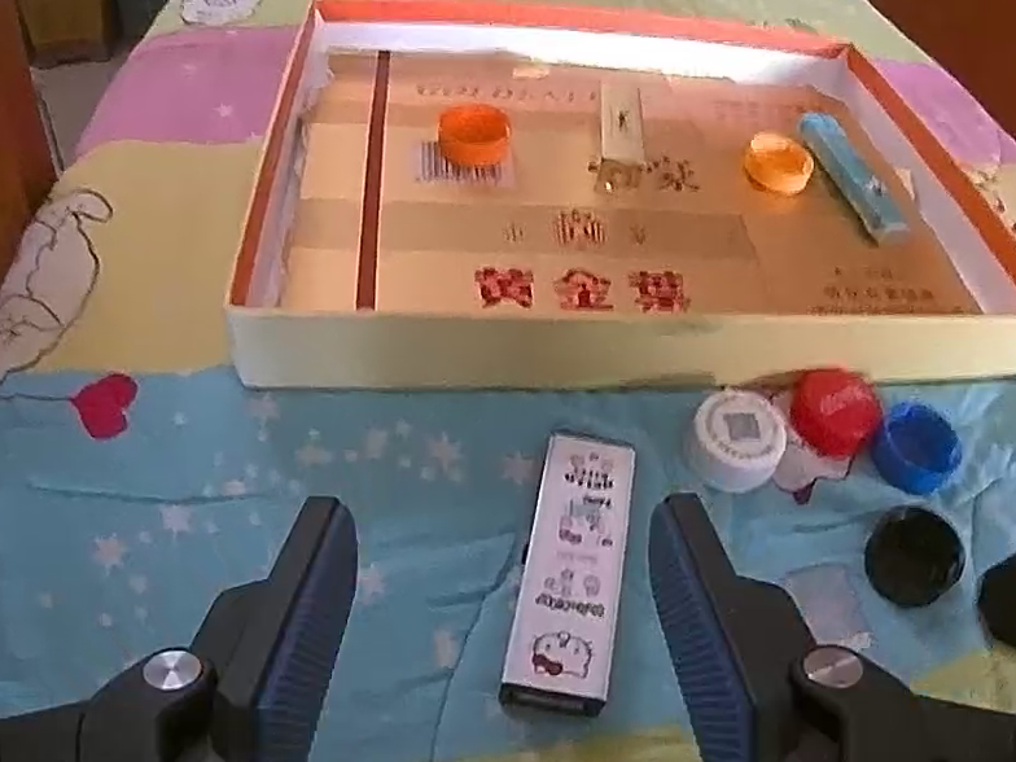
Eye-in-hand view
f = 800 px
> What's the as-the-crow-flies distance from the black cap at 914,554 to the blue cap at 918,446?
48 millimetres
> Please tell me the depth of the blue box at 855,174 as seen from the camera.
332 millimetres
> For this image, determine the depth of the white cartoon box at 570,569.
191 millimetres
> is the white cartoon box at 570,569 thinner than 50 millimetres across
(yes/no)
Yes
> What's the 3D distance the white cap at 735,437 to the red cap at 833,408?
39 millimetres
